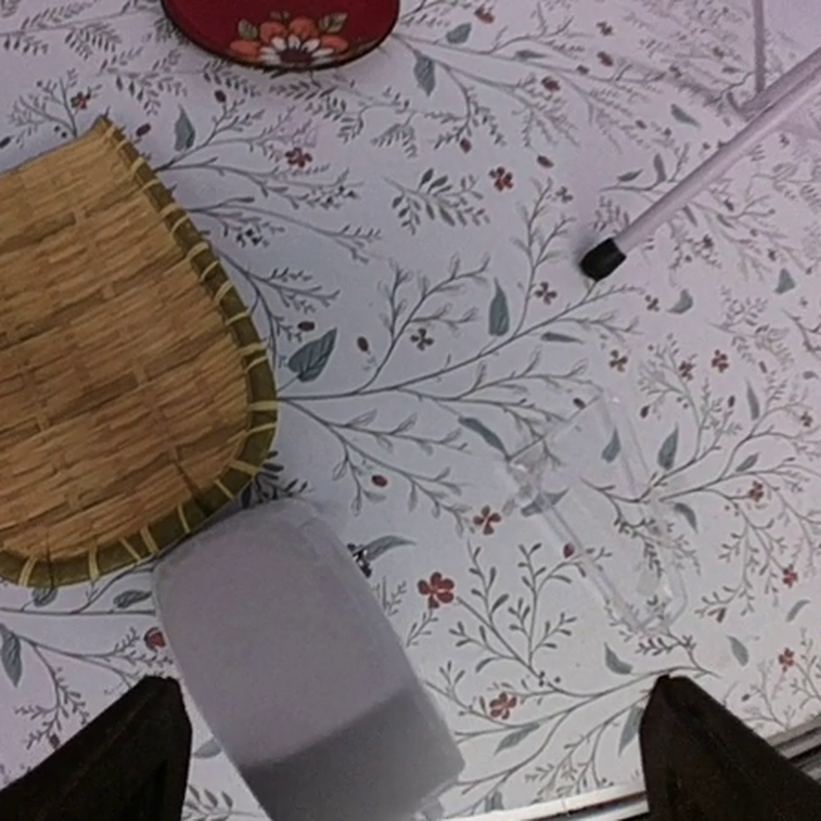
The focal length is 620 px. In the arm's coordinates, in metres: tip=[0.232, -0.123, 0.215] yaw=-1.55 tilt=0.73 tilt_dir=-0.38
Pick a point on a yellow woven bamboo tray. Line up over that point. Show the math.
Yellow woven bamboo tray: pixel (86, 375)
Where the gripper would land: (275, 594)
Offset right in the image ~ -0.097 m
Offset up in the image ~ 0.101 m
Image right, in the arm's axes = (cos(yaw), sin(yaw)) = (cos(-1.55), sin(-1.55)) = (0.021, -1.000)
Image up, in the arm's axes = (-sin(yaw), cos(yaw)) = (1.000, 0.021)
Move = offset right * image right + offset up * image up = -0.097 * (0.021, -1.000) + 0.101 * (1.000, 0.021) = (0.099, 0.099) m
Target = tip + move = (0.232, -0.123) + (0.099, 0.099) = (0.331, -0.024) m
Length of the move = sqrt(0.099**2 + 0.099**2) = 0.140 m
Lined up already (within 0.02 m)? 0.140 >= 0.02, so no
